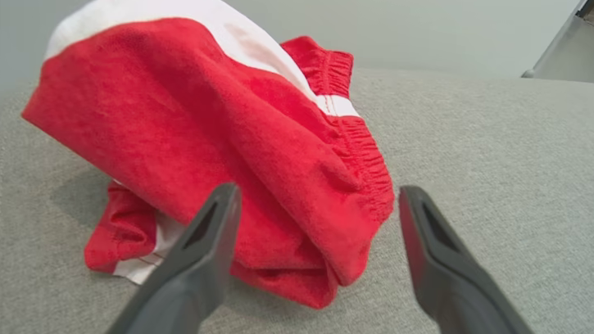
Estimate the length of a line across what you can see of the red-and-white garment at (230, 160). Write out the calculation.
True span: about 16.8 cm
Endpoints: (36, 89), (385, 218)
Apparent span = sqrt((385 - 36)^2 + (218 - 89)^2) = 372 px
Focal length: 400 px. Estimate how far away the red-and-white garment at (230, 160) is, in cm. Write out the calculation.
Depth = focal length * true span / apparent span = 400 * 16.8 / 372 = 18.1 cm
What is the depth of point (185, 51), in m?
0.163
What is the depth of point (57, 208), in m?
0.229
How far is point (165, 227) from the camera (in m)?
0.198
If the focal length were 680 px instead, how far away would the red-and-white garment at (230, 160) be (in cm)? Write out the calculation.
Depth = focal length * true span / apparent span = 680 * 16.8 / 372 = 30.7 cm
